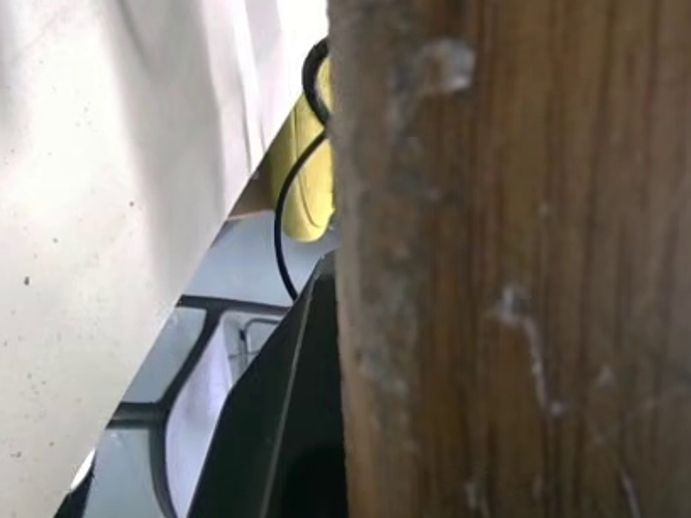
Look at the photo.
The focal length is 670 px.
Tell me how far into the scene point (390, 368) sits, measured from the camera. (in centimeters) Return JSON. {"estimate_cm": 5.5}
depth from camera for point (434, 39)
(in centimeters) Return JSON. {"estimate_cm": 4.7}
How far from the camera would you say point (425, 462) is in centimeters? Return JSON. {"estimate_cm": 5.6}
